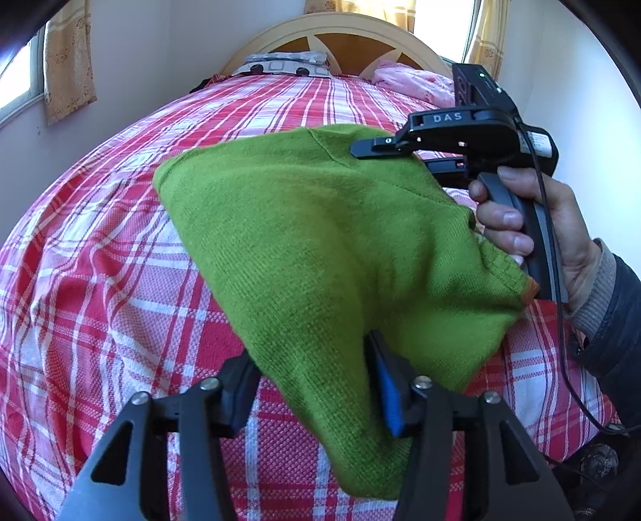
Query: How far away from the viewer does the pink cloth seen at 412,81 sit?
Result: About 100.0 centimeters.
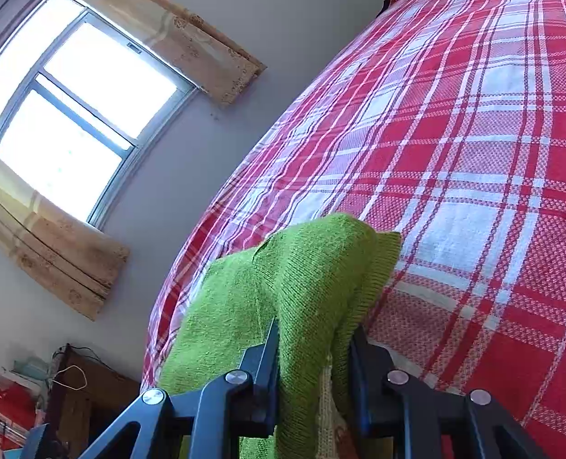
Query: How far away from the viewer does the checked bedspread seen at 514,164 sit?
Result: About 11.4 centimeters.
